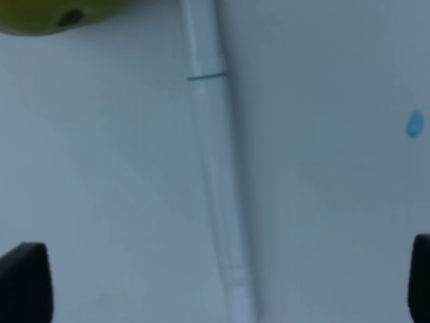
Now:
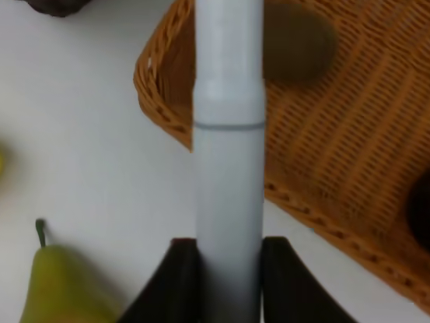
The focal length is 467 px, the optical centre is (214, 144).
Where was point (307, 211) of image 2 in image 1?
out of view
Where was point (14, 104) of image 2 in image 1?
out of view
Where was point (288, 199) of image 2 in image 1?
out of view
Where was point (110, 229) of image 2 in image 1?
out of view
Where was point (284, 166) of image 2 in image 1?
out of view
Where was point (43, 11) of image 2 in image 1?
out of view
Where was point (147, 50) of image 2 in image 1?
out of view
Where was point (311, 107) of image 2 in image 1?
out of view
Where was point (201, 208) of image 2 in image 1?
moved
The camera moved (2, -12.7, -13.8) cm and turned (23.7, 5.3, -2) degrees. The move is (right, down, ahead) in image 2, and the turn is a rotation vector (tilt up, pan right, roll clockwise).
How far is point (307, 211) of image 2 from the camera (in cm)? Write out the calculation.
In image 1: out of view, so can't triangulate
Depth by eye: about 29.2 cm
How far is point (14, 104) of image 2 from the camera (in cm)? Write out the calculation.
In image 1: out of view, so can't triangulate
Depth by eye: about 35.3 cm
